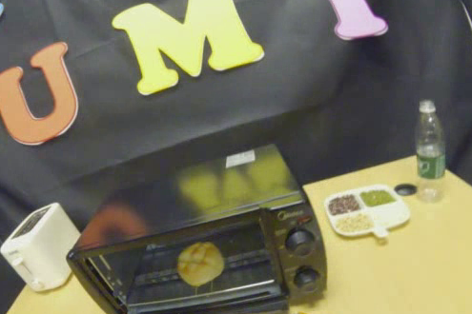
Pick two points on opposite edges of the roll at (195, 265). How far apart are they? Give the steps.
True size ≈ 8.3 cm
Edges: (178, 274), (221, 253)
Size in the image = √((221 − 178)² + (274 − 253)²) = 48 px
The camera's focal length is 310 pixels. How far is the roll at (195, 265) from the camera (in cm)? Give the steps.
Depth = focal length × true size ÷ size in the image = 310 × 8.3 ÷ 48 = 53.6 cm
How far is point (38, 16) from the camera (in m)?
0.649
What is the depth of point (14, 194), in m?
0.860
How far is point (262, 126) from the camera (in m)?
0.791
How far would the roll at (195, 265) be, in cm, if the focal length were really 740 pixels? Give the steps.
Depth = focal length × true size ÷ size in the image = 740 × 8.3 ÷ 48 = 128.0 cm
